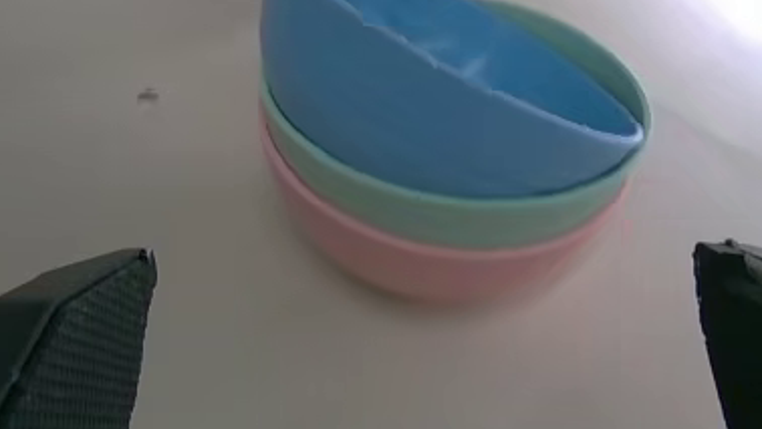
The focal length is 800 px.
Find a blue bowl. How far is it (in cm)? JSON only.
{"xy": [432, 95], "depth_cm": 23.4}
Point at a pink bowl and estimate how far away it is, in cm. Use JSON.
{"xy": [424, 272], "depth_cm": 27.0}
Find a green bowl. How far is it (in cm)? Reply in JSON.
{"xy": [432, 218], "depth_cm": 25.4}
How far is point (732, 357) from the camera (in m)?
0.09
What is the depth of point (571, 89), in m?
0.31
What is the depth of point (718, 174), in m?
0.38
